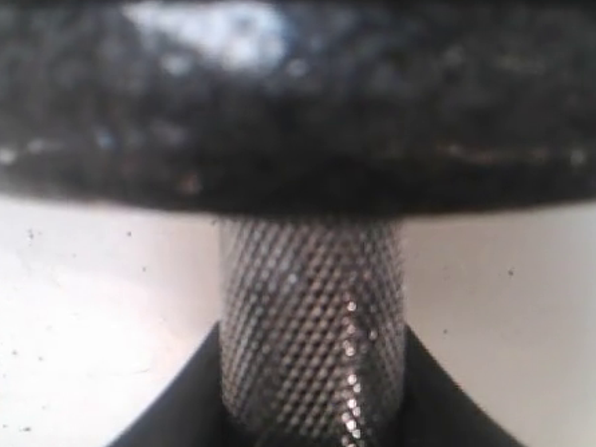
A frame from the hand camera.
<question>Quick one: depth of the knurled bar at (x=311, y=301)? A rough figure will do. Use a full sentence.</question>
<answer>In camera coordinates, the knurled bar at (x=311, y=301) has a depth of 8 cm.</answer>
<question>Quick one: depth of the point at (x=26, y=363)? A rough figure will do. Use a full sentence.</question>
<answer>In camera coordinates, the point at (x=26, y=363) has a depth of 14 cm.</answer>
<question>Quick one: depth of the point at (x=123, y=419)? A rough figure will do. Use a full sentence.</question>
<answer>In camera coordinates, the point at (x=123, y=419) has a depth of 14 cm.</answer>
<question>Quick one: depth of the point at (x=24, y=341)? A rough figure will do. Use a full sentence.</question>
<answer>In camera coordinates, the point at (x=24, y=341) has a depth of 14 cm.</answer>
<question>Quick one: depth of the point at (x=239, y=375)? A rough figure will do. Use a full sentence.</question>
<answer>In camera coordinates, the point at (x=239, y=375) has a depth of 8 cm.</answer>
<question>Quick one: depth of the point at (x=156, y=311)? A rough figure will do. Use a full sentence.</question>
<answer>In camera coordinates, the point at (x=156, y=311) has a depth of 14 cm.</answer>
